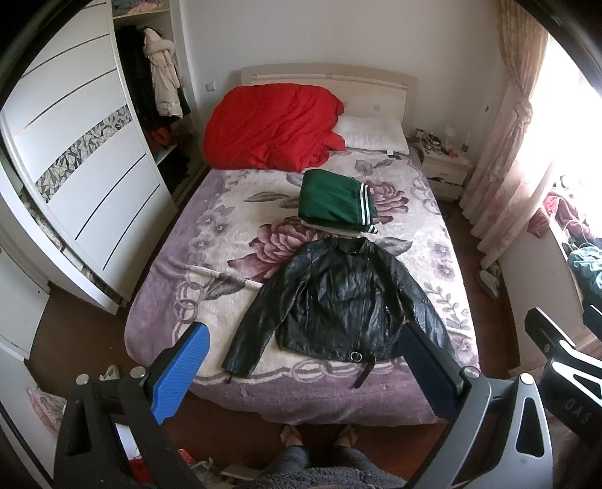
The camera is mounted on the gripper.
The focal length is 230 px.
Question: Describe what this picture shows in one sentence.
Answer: A bedroom seen from above a gripper, with a black jacket, a folded green item, a bunched-up red cover and a white pillow on a floral bed, beside an open wardrobe and a curtained window.

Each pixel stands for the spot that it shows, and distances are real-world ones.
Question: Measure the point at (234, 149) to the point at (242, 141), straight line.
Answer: 0.07 m.

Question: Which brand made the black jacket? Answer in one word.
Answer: Unknown

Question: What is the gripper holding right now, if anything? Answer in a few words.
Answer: Nothing, it is empty.

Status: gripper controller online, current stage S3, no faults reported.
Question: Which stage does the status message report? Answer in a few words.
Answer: Stage S3

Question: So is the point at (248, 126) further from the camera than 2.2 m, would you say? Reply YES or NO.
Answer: NO.

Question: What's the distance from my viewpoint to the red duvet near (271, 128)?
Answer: 1.20 m.

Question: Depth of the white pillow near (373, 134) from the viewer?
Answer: 1.29 m.

